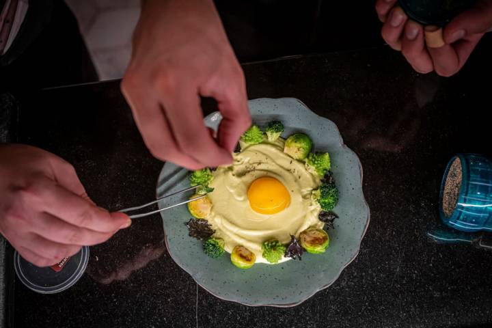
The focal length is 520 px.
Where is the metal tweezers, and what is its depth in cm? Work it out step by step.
Location: (157, 201)
Edges: (119, 211), (206, 194)
Size in the image = sqrt((206 - 119)^2 + (211 - 194)^2) = 89 px
True size: about 9.0 cm
Depth = focal length * true size / size in the image = 520 * 9.0 / 89 = 52.6 cm
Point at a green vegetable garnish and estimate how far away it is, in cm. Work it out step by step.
Location: (326, 196)
Edges: (326, 183), (326, 210)
Size in the image = 210 - 183 = 27 px
True size: about 2.8 cm
Depth = focal length * true size / size in the image = 520 * 2.8 / 27 = 53.9 cm
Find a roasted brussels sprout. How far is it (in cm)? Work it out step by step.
Location: (314, 240)
Edges: (299, 235), (327, 244)
Size in the image = sqrt((327 - 299)^2 + (244 - 235)^2) = 29 px
True size: about 3.1 cm
Depth = focal length * true size / size in the image = 520 * 3.1 / 29 = 55.6 cm
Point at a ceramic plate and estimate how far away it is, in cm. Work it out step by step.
Location: (286, 272)
Edges: (208, 291), (346, 145)
Size in the image = sqrt((346 - 208)^2 + (291 - 145)^2) = 201 px
True size: about 21.8 cm
Depth = focal length * true size / size in the image = 520 * 21.8 / 201 = 56.4 cm
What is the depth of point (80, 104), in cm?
62.8
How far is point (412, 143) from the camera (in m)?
0.613
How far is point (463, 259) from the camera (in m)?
0.586
